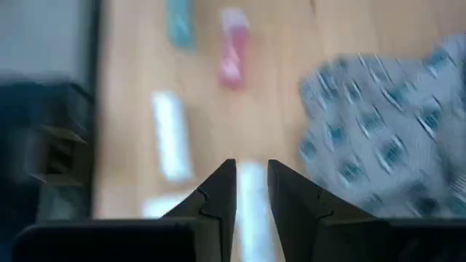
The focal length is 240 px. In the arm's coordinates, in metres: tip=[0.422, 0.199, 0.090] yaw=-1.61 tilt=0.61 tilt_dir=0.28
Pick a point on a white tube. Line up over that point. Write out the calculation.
White tube: at (249, 191)
Going straight down, the gripper lands at: (268, 175)
Gap right in the picture ≈ -0.016 m
Gap up in the picture ≈ -0.014 m
Picture right, in the arm's axes = (cos(yaw), sin(yaw)) = (cos(-1.61), sin(-1.61)) = (-0.039, -0.999)
Picture up, in the arm's axes = (-sin(yaw), cos(yaw)) = (0.999, -0.039)
Move = gap right × picture right + gap up × picture up = -0.016 × (-0.039, -0.999) + (-0.014) × (0.999, -0.039) = (-0.013, 0.017) m
Goal = tip + move = (0.422, 0.199) + (-0.013, 0.017) = (0.409, 0.216) m
Distance to move = √((-0.013)² + 0.017²) = 0.021 m
Lined up before the move (within 0.02 m)? 0.021 ≥ 0.02, so no
